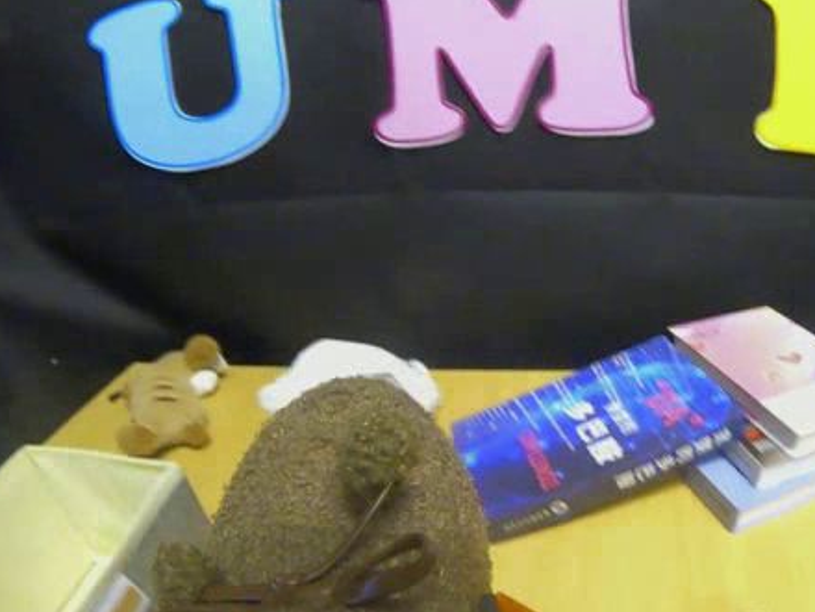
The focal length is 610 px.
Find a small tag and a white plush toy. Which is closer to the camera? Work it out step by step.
Small tag: pixel (128, 605), depth ~ 32.7 cm
White plush toy: pixel (334, 358), depth ~ 65.3 cm
Compare the depths: 32.7 < 65.3
Closer to the camera: small tag
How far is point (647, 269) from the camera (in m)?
0.84
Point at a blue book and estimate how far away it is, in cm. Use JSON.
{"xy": [630, 420], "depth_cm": 57.5}
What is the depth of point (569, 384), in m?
0.66
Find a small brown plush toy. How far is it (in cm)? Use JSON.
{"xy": [162, 395], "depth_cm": 72.5}
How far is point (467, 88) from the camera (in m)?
0.71
